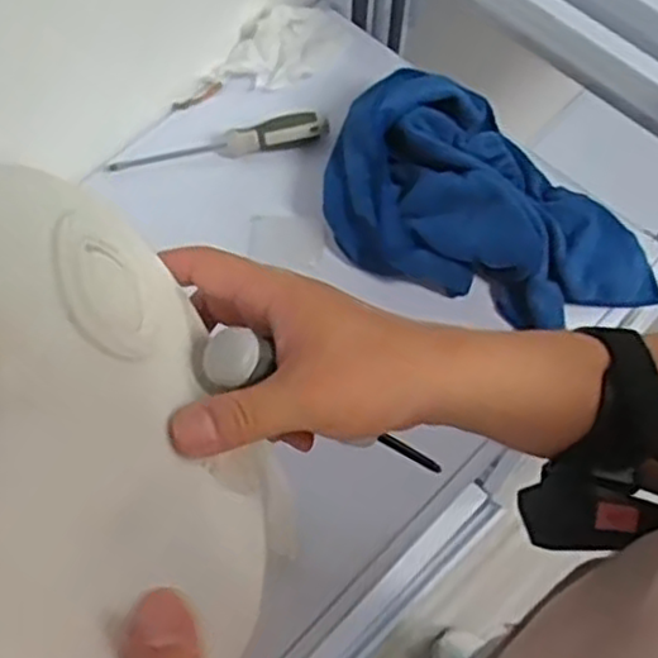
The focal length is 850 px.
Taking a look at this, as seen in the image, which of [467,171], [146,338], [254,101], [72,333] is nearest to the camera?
[72,333]

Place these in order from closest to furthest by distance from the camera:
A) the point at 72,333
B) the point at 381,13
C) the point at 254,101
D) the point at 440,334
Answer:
the point at 72,333 < the point at 440,334 < the point at 254,101 < the point at 381,13

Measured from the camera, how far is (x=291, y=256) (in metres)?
0.703

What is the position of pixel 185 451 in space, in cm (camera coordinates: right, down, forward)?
(-5.7, 4.9, 33.7)

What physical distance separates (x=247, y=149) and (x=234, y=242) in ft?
0.290

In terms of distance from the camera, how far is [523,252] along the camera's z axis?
64.6 centimetres

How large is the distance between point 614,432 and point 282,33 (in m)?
0.527

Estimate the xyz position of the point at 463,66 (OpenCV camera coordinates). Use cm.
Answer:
(15.0, -29.3, 95.8)

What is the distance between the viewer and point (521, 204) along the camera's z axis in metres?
0.638

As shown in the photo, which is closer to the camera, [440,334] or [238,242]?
[440,334]

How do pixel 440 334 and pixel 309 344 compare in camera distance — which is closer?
pixel 309 344

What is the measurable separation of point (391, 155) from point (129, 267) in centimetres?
37.9

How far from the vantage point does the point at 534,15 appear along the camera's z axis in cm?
70.2

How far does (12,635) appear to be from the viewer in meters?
0.232

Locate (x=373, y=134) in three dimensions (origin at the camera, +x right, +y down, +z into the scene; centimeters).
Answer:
(3.5, -15.2, 66.9)

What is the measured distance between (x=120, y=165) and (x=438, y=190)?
0.275 metres

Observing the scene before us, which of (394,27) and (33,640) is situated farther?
(394,27)

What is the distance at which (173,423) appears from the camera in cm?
33.5

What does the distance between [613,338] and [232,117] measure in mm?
451

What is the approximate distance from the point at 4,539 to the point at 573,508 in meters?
0.268

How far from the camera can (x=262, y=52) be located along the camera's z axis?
77.6 cm

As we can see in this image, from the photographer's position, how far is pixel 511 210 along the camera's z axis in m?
0.632

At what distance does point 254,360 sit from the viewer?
36.4cm
